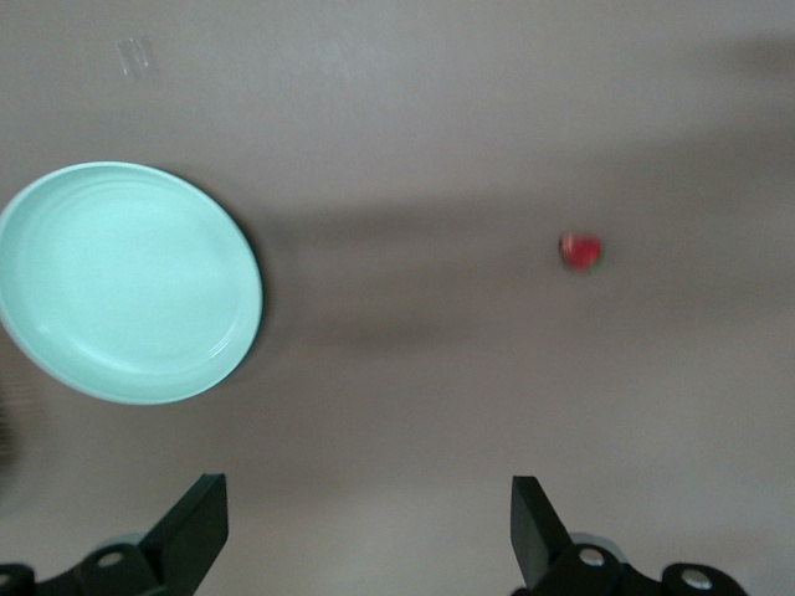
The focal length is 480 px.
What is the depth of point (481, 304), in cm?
43.4
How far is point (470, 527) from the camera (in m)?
0.518
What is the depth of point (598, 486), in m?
0.518
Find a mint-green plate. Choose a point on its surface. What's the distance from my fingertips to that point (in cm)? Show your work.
Where the fingertips would meet: pixel (371, 485), depth ≈ 16.4 cm
Mint-green plate: pixel (131, 278), depth ≈ 39.2 cm
Ahead = object depth - fingertip depth = 39.2 - 16.4 = 22.8 cm
Right of the fingertips ≈ -21.1 cm
Down from the fingertips ≈ -8.2 cm
Straight-line distance = √(ahead² + right² + down²) = √(22.8² + (-21.1)² + (-8.2)²) = 32.1 cm
